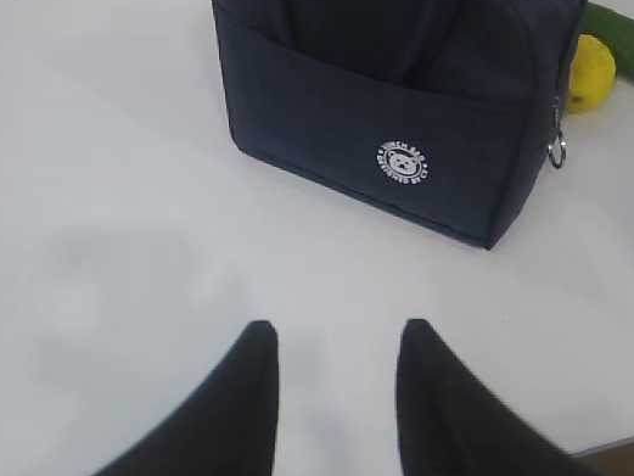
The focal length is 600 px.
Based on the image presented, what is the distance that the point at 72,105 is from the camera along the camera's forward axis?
526 millimetres

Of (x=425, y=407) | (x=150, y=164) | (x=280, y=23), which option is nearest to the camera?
(x=425, y=407)

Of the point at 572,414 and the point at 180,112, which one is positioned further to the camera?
the point at 180,112

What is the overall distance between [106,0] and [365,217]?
15.15 inches

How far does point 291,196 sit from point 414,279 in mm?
114

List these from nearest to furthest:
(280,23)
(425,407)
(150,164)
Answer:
1. (425,407)
2. (280,23)
3. (150,164)

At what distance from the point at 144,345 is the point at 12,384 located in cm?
8.1

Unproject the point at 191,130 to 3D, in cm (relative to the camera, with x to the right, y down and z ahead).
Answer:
(-10.5, -9.0, 49.9)

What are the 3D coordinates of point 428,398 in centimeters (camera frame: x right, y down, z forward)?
(1.7, 2.4, 9.1)

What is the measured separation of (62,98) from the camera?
532 mm

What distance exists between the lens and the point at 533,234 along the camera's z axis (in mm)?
421

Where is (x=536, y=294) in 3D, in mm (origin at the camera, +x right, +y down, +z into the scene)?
(143, 36, 394)

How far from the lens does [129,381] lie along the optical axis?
377 millimetres

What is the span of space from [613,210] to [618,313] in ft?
0.275

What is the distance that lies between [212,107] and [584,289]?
326 mm

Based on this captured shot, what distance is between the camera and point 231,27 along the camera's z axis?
363mm

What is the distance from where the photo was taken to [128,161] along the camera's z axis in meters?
0.484

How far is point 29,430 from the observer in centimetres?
36.5

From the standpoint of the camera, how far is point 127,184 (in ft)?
1.541

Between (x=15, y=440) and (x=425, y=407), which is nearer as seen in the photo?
(x=425, y=407)

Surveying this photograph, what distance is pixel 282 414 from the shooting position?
1.178 ft

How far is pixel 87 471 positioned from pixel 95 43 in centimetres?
40.0

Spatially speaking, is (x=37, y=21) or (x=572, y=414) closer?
(x=572, y=414)
